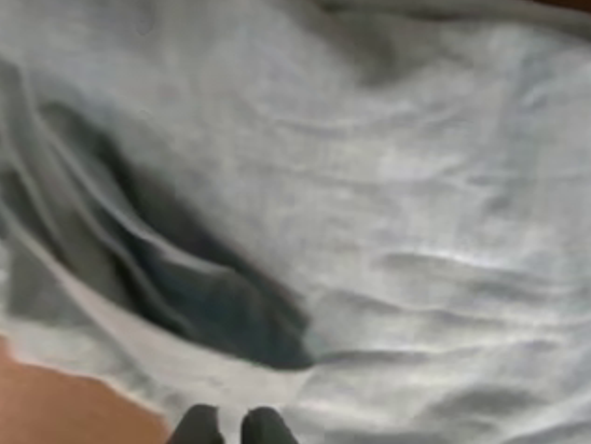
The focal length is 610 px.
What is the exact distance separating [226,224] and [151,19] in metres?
0.06

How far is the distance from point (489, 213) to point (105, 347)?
11.4cm

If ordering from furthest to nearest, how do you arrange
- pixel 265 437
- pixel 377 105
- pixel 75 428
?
pixel 75 428
pixel 377 105
pixel 265 437

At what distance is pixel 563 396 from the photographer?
16.5 cm

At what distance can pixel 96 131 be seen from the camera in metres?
0.16

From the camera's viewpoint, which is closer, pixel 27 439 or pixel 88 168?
pixel 88 168

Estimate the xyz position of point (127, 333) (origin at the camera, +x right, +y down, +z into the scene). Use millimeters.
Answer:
(-49, 32, 171)

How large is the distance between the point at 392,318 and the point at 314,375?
0.03m

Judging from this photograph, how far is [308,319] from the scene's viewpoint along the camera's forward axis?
0.17m

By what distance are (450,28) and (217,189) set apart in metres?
0.07

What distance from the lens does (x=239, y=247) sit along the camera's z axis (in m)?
0.17

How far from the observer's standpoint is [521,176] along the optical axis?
0.15 meters

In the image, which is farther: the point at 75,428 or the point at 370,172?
the point at 75,428

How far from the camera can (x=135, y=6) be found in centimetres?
13.8

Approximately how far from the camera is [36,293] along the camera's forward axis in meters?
0.17

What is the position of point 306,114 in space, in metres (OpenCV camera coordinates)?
(0.002, -0.025, 0.144)

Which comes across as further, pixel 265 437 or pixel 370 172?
pixel 370 172

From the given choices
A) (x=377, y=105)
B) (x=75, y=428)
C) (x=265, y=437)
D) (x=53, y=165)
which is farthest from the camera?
(x=75, y=428)

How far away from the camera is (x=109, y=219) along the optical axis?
0.17 m

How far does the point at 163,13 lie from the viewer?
0.14 m

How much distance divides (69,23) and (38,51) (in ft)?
0.04

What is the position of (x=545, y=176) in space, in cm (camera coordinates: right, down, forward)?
(5.7, -1.1, 14.5)

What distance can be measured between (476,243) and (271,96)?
0.06 metres
